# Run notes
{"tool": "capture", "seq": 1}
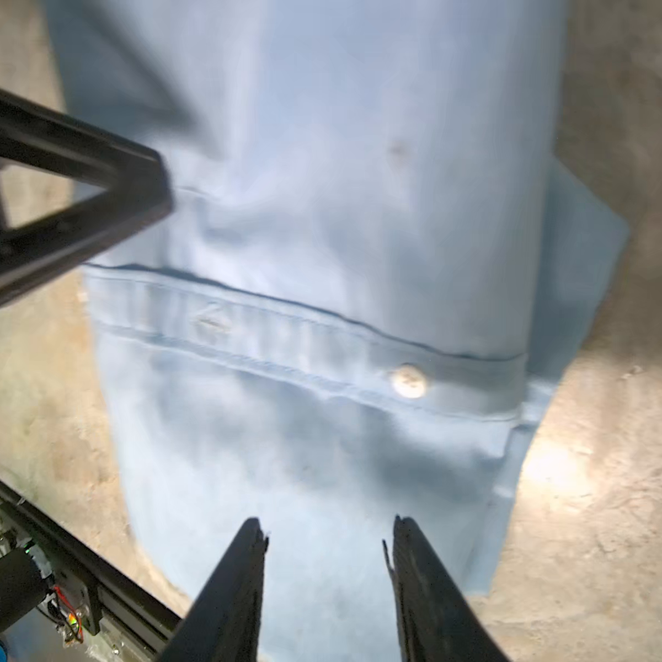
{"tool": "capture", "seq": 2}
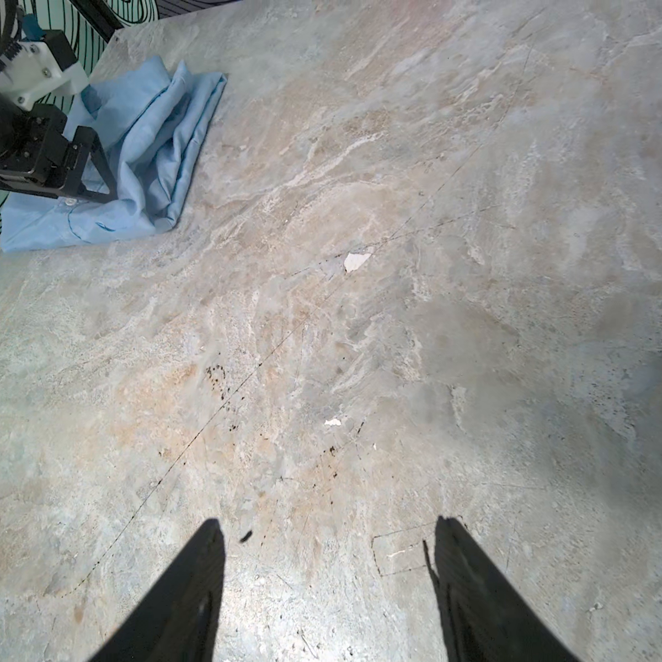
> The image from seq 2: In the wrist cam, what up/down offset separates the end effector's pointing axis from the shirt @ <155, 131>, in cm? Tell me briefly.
Roughly 8.3cm up.
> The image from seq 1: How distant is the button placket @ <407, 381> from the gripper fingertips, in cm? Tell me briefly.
Roughly 5.7cm.
